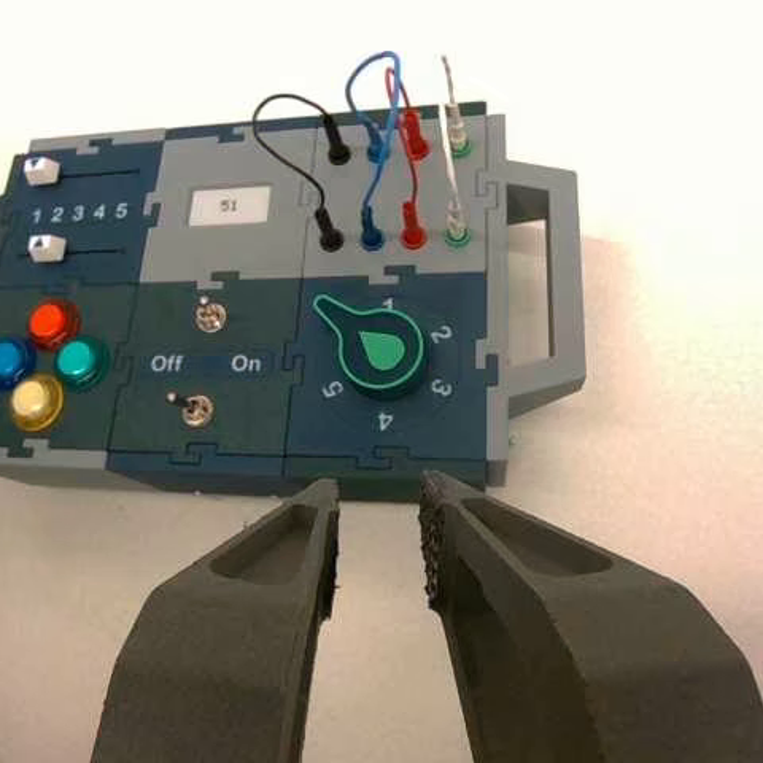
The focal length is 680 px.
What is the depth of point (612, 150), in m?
0.450
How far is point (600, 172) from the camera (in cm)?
44.7
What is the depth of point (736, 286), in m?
0.404
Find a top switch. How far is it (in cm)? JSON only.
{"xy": [42, 167], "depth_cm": 42.3}
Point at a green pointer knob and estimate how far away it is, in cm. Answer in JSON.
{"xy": [383, 353], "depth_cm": 32.6}
